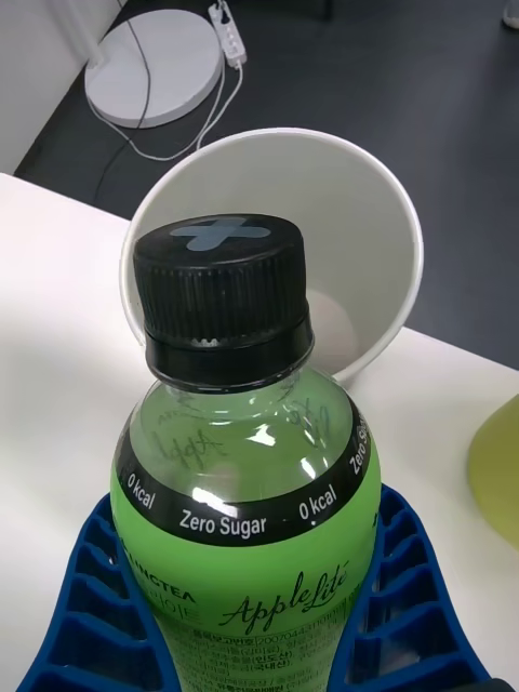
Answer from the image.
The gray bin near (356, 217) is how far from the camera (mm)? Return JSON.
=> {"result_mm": 358}
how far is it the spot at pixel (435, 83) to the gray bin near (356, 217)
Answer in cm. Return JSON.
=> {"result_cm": 147.9}
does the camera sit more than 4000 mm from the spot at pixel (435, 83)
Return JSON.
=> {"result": false}
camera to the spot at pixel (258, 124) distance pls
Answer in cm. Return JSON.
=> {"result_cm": 152.4}
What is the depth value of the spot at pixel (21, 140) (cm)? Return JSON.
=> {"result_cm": 160.7}
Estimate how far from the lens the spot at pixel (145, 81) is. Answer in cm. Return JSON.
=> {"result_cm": 161.1}
